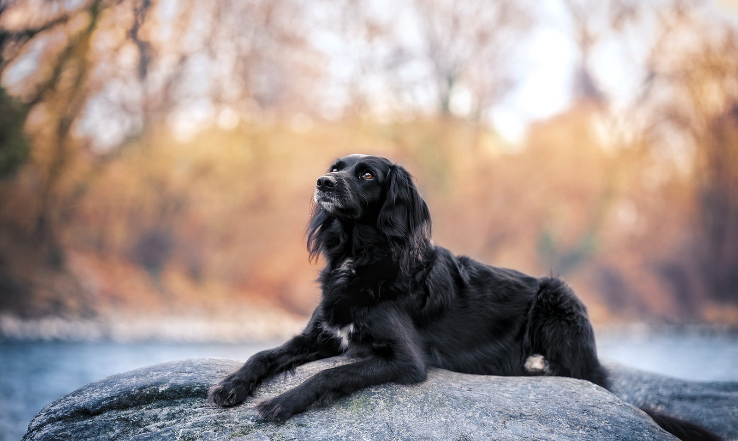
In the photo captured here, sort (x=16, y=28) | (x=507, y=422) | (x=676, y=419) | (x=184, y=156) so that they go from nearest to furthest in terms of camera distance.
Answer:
(x=507, y=422), (x=676, y=419), (x=16, y=28), (x=184, y=156)

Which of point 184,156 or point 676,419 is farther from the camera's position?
point 184,156

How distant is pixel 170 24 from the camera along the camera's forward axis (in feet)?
57.4

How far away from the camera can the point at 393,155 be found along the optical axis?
848 inches

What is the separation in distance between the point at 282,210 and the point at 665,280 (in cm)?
1573

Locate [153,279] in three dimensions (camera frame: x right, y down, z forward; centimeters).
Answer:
(-705, 193, 1722)

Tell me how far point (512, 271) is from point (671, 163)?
71.8 ft

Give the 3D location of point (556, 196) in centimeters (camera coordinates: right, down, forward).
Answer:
(806, -105, 2255)

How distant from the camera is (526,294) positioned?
3916 mm

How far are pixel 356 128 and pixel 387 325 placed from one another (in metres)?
18.7

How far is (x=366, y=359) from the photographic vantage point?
3.16m

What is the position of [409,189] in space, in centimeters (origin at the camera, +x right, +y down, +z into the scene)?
(28, -22, 367)

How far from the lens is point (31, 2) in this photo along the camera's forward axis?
1184 cm

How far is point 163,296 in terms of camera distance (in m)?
16.7

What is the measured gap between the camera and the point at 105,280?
15859mm

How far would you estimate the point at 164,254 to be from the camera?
1792 cm

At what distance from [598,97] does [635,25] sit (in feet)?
10.3

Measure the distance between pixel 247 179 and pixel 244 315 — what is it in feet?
19.1

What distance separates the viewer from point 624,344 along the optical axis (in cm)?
1584

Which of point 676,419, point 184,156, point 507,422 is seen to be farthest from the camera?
point 184,156

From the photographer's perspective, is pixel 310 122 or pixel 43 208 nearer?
pixel 43 208

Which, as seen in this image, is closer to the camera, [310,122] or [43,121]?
[43,121]

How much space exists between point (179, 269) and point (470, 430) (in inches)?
655
